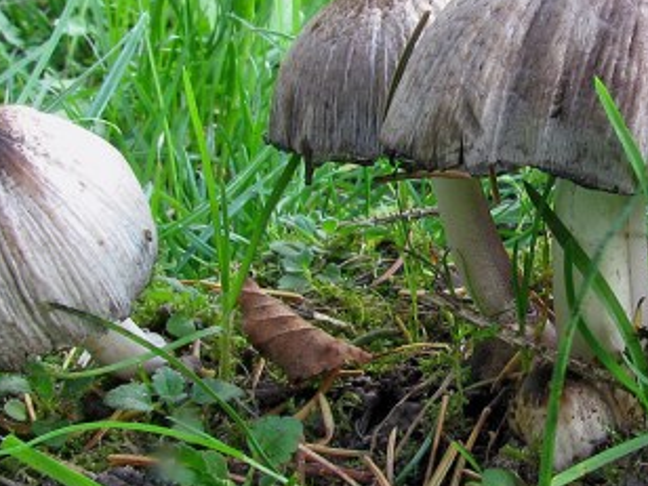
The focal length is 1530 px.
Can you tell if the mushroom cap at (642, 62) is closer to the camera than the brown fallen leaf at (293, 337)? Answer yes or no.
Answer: yes
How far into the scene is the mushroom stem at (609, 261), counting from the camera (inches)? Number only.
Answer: 9
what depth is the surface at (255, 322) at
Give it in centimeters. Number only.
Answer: 27
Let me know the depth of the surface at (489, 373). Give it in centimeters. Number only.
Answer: 25
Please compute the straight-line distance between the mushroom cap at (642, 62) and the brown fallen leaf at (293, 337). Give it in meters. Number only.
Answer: 0.09
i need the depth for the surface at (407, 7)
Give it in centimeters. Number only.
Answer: 24
